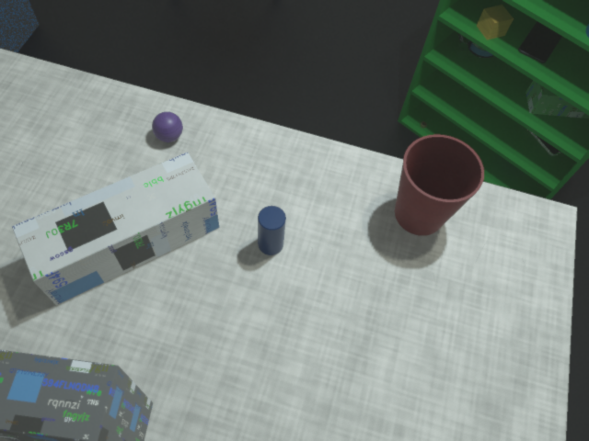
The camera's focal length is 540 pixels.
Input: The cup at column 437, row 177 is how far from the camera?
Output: 67.0 centimetres
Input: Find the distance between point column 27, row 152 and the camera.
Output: 70.1 centimetres
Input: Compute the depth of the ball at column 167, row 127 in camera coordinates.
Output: 69.0 centimetres
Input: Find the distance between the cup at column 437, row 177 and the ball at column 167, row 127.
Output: 34.7 centimetres
